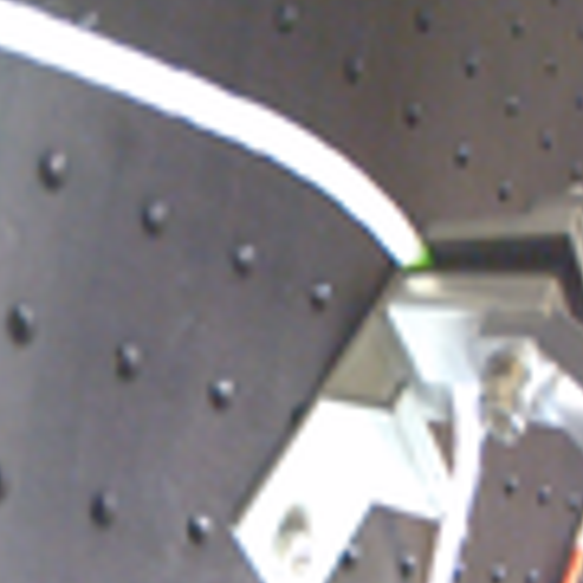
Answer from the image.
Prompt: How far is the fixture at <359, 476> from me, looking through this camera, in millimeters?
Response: I'd estimate 183 mm.

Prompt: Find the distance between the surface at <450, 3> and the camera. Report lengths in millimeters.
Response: Roughly 216 mm.

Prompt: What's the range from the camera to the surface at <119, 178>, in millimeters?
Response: Somewhere near 146 mm.

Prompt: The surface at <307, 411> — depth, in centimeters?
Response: 17.6 cm, roughly.

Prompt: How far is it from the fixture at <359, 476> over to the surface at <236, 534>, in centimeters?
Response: I get 3.9 cm.

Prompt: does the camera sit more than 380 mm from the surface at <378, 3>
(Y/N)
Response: N.

